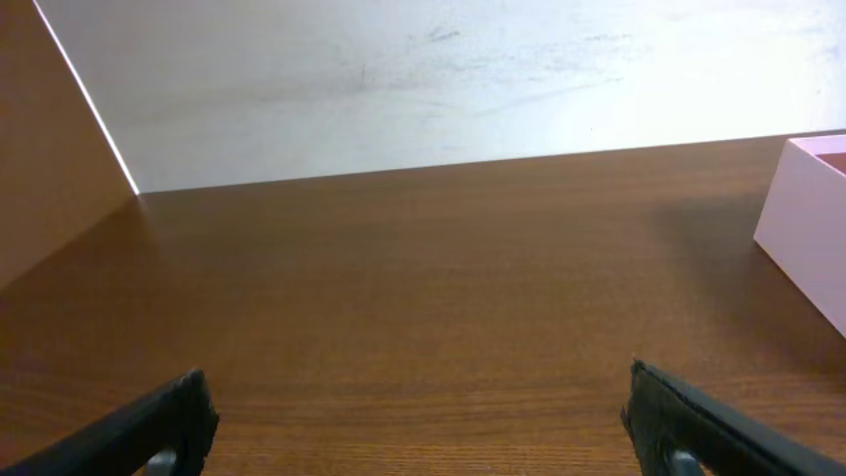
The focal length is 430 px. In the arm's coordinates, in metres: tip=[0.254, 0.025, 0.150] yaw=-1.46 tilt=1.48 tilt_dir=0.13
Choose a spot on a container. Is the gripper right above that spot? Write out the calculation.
Container: pixel (808, 210)
Where the gripper would land: below the picture
Error right in the picture ≈ 0.268 m
Error up in the picture ≈ 0.213 m
Picture right, in the arm's axes = (cos(yaw), sin(yaw)) = (cos(-1.46), sin(-1.46)) = (0.111, -0.994)
Picture up, in the arm's axes = (-sin(yaw), cos(yaw)) = (0.994, 0.111)
Move = error right × picture right + error up × picture up = 0.268 × (0.111, -0.994) + 0.213 × (0.994, 0.111) = (0.241, -0.243) m
Target = tip + move = (0.254, 0.025) + (0.241, -0.243) = (0.495, -0.218) m
Length of the move = √(0.241² + (-0.243)²) = 0.342 m
Lined up (within 0.02 m)? 0.342 ≥ 0.02, so no
